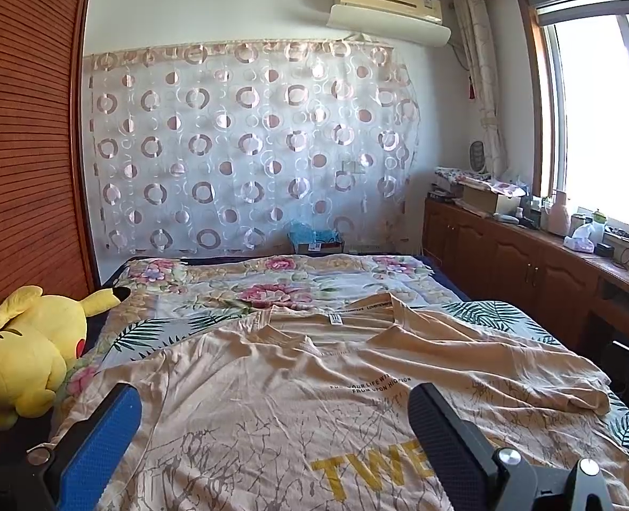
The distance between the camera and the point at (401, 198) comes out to 233 centimeters.
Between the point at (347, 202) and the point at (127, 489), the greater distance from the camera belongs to the point at (347, 202).
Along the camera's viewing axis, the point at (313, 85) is 200 centimeters out.
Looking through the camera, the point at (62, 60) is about 78 centimeters away.
